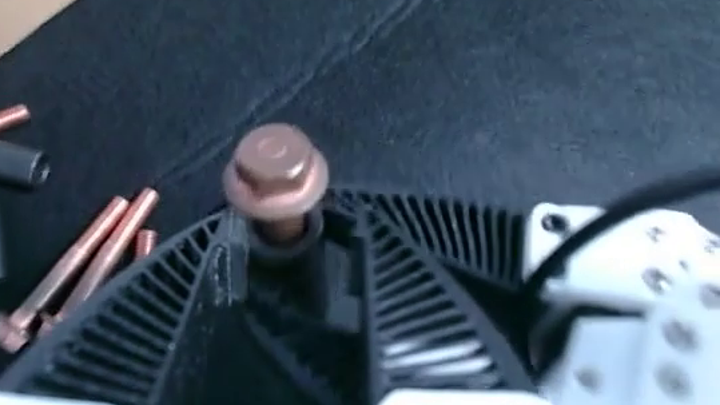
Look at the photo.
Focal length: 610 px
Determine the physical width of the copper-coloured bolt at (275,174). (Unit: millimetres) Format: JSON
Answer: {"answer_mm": 18}
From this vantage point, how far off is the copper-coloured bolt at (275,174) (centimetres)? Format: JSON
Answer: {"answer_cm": 10.9}
